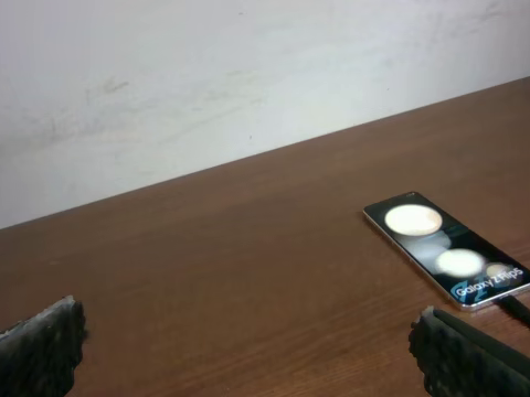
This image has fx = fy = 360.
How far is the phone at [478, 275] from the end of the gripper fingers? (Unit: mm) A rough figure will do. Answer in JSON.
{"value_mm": 281}
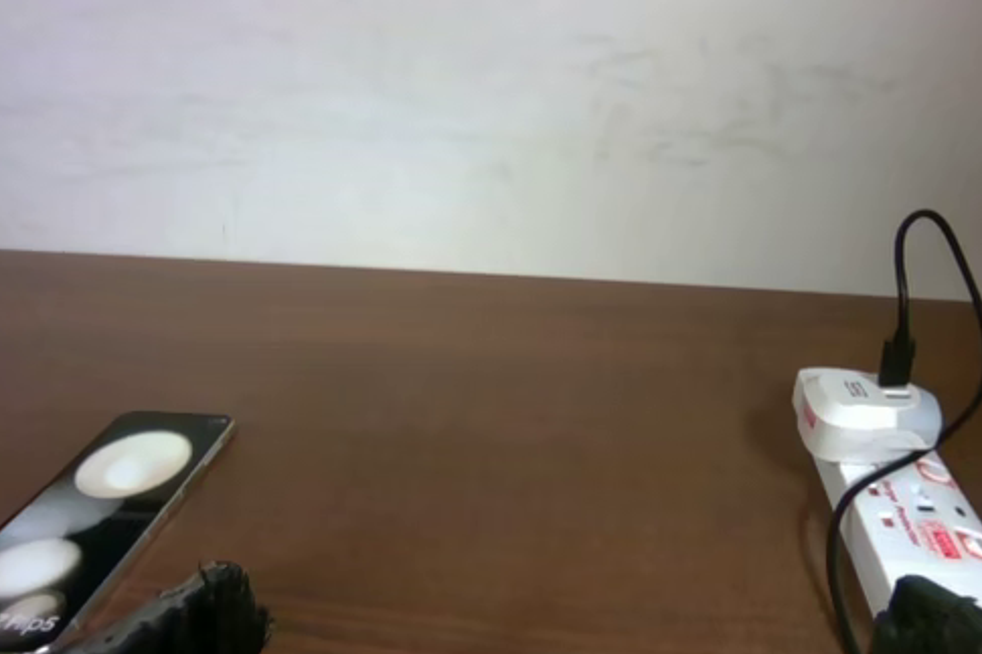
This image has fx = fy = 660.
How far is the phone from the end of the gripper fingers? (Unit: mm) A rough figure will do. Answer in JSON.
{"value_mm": 316}
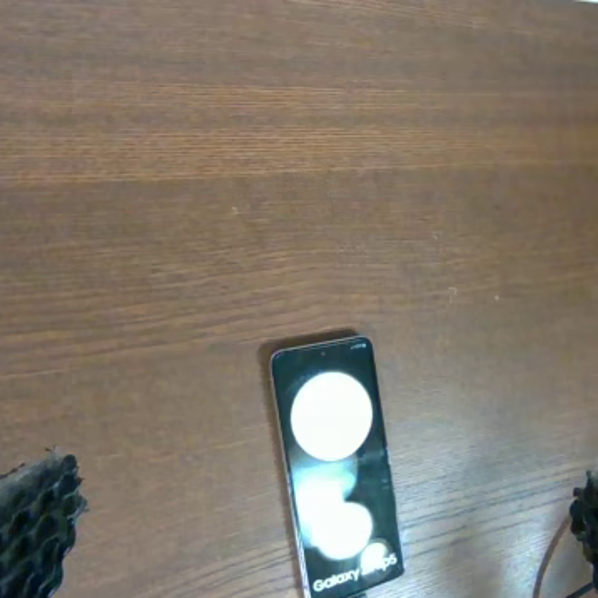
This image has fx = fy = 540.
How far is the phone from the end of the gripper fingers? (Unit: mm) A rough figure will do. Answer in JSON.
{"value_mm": 270}
